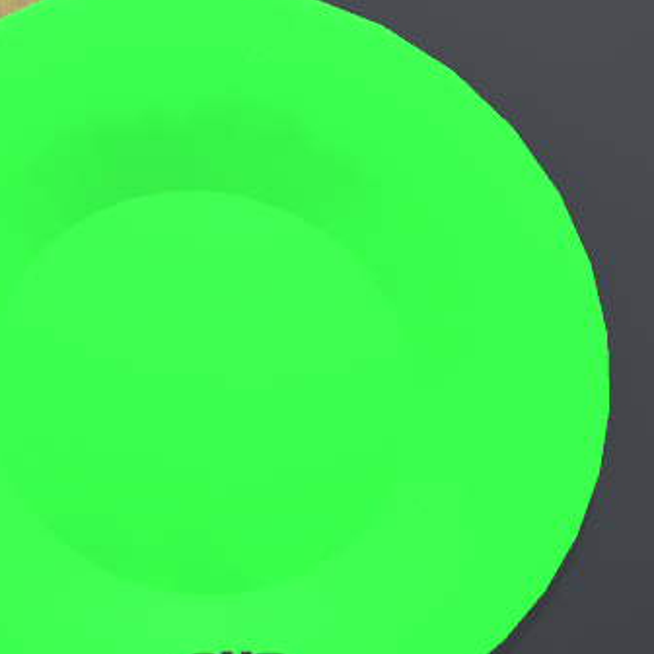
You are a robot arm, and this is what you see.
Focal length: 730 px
further back: point column 627, row 586 or point column 39, row 285 = point column 627, row 586
depth at the plate seen at column 197, row 357 = 8.1 inches
which farther point column 67, row 619 or point column 499, row 205 = point column 67, row 619
viewer distance to point column 405, row 520 = 8.5 inches
3D distance between the plate seen at column 197, row 357 and point column 405, row 520 = 3.1 inches
